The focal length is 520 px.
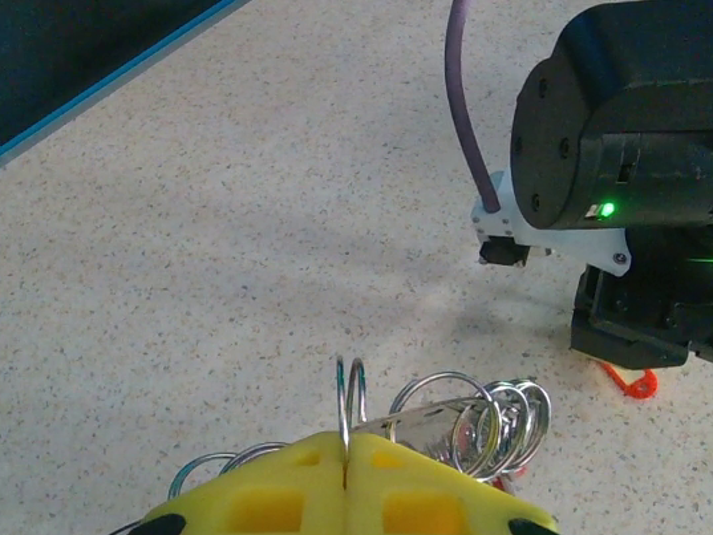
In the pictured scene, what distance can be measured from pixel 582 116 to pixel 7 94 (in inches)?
20.39

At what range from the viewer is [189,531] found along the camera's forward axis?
60 millimetres

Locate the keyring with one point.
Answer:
(472, 420)

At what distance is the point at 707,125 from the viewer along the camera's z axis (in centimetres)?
15.0

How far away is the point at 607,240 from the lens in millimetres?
235

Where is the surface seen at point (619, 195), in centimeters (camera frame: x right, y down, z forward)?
(8.1, -2.2, 16.1)

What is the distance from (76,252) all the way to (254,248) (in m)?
0.146

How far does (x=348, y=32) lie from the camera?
0.518 m

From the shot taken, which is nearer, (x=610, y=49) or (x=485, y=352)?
(x=610, y=49)

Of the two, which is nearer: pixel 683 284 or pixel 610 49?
pixel 610 49

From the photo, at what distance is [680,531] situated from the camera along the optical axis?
283 millimetres

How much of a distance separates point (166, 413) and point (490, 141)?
0.325 metres

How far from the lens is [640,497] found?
0.961 ft

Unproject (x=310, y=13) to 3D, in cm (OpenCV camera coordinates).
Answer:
(-4.9, -26.4, 53.7)

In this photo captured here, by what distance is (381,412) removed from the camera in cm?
32.7

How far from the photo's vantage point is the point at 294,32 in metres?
0.524

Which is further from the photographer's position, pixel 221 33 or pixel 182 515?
pixel 221 33

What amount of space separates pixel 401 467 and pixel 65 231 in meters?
0.423
